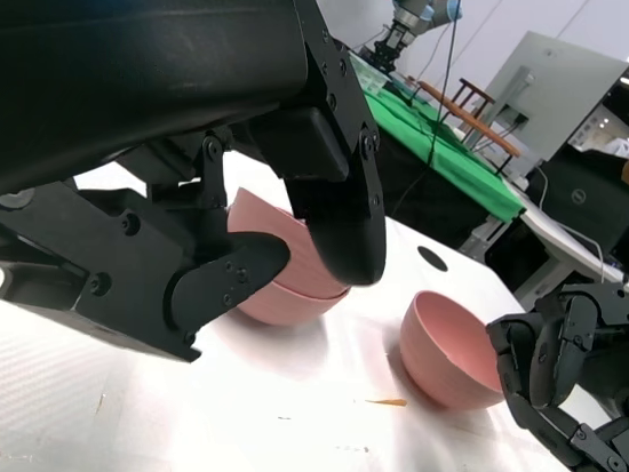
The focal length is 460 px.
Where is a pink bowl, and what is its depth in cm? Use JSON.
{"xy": [443, 364], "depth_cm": 36.7}
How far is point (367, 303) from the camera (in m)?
0.48
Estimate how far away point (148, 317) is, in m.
0.10
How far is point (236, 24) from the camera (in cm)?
7.6
